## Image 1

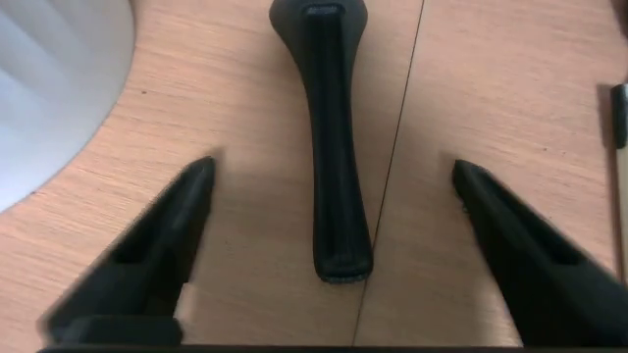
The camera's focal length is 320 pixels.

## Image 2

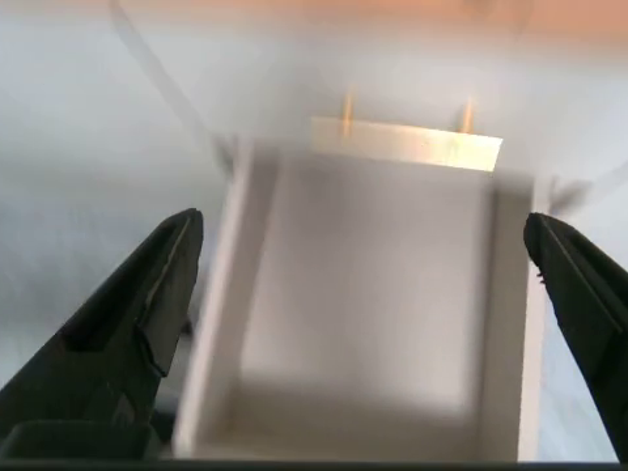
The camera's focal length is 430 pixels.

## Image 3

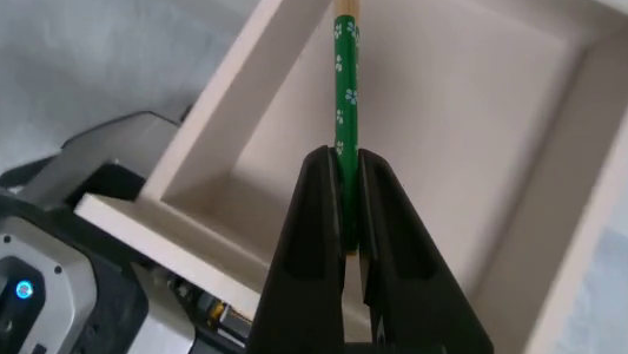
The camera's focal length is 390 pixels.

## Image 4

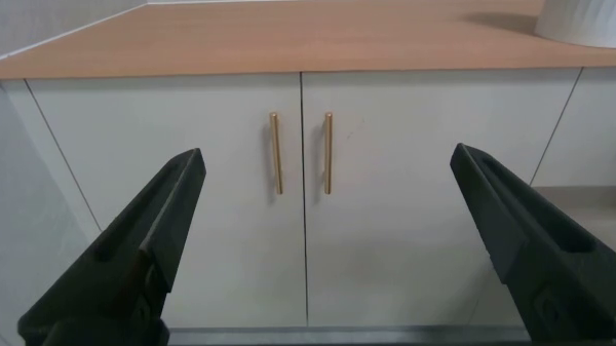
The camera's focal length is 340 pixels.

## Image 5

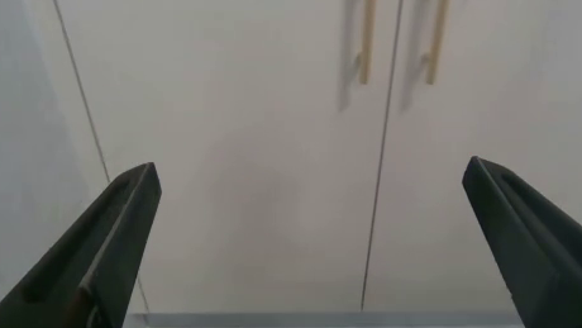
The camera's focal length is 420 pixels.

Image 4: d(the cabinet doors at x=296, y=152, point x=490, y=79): 310 millimetres
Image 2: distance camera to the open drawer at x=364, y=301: 588 millimetres
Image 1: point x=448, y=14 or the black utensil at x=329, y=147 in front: the black utensil at x=329, y=147
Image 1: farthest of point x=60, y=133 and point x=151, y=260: point x=60, y=133
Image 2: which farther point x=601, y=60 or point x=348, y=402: point x=348, y=402
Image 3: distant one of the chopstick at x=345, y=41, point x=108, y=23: point x=108, y=23
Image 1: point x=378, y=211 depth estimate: 128 millimetres
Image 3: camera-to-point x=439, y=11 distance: 478 millimetres
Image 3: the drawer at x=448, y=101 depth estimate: 466 millimetres
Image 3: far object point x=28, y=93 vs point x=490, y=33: point x=28, y=93
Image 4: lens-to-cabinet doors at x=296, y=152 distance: 548 millimetres
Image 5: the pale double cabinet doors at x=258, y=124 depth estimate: 570 millimetres
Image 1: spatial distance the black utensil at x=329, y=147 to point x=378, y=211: 32 millimetres
